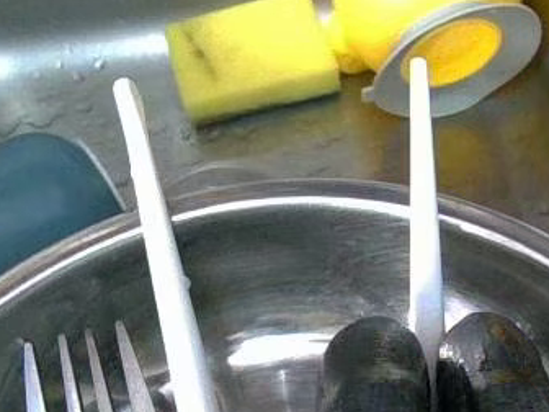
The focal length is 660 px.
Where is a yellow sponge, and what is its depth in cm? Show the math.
Location: (255, 54)
Endpoints: (174, 76), (323, 38)
Apparent span = sqrt((323 - 174)**2 + (76 - 38)**2) = 154 px
True span ~ 8.9 cm
Depth = focal length * true span / apparent span = 660 * 8.9 / 154 = 38.1 cm
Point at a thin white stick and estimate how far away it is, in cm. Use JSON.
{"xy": [190, 385], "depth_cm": 11.6}
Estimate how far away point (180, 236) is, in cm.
13.6
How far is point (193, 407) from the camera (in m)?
0.113
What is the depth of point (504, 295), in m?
0.133
